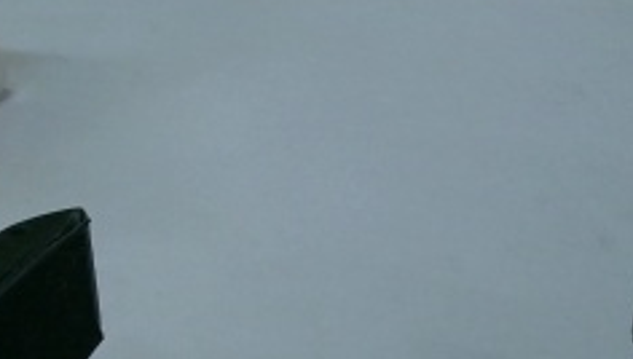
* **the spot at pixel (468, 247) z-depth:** 220 mm
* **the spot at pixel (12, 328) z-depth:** 67 mm
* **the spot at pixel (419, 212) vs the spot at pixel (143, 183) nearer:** the spot at pixel (419, 212)
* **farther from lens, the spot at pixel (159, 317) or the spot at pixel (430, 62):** the spot at pixel (430, 62)
